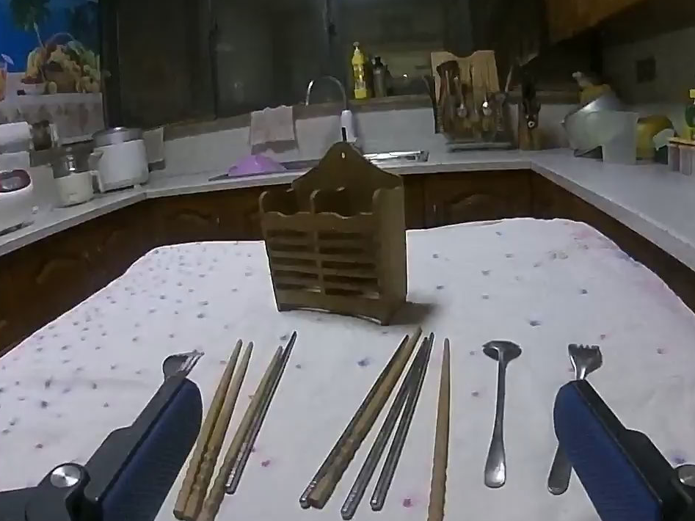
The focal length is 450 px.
Question: Getting the spoon at 502,351 to the wooden slatted utensil holder at 335,232 means moving it which way on screen, right or left?
[A] right
[B] left
Answer: B

Question: Going by the photo, to move the metal fork at 587,358 to where the wooden slatted utensil holder at 335,232 is, would you go right or left?
[A] left
[B] right
Answer: A

Question: In the robot's view, is the wooden slatted utensil holder at 335,232 narrower than 0.28 m?
[A] No
[B] Yes
Answer: B

Question: As seen in the frame, should the wooden slatted utensil holder at 335,232 be carried up or down to reach the metal fork at 587,358?
[A] up
[B] down
Answer: B

